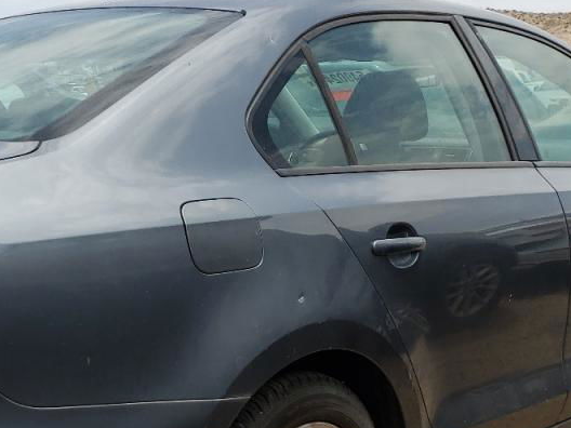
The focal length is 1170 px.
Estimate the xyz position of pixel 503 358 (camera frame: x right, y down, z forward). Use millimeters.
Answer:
(586, 393, 3243)

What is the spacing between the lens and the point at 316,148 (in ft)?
9.31

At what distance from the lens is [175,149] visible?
97.2 inches

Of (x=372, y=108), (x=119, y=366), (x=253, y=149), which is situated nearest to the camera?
(x=119, y=366)

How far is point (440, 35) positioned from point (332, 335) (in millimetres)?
1270

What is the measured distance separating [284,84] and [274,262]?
1.73 ft

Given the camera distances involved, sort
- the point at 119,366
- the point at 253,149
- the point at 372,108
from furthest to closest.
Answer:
the point at 372,108 > the point at 253,149 > the point at 119,366

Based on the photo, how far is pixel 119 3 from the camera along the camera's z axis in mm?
3233

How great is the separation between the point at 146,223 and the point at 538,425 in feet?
5.52

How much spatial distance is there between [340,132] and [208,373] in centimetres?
87

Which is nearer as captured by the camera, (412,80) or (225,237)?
(225,237)

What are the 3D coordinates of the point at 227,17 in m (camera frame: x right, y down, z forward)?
(-0.14, -0.48, 2.92)

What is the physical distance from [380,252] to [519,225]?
0.66 metres

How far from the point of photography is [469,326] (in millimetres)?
3077

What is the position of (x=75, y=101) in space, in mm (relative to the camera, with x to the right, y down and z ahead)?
(-452, -244, 2525)

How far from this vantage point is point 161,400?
222 centimetres

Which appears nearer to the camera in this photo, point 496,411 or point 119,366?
point 119,366

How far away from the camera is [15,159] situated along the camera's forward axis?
7.39 feet

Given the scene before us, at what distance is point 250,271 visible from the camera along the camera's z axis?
2.43m

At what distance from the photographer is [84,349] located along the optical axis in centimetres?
211

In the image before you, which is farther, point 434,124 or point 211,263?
point 434,124

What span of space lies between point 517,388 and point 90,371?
159 cm

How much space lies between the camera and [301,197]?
2.66 meters
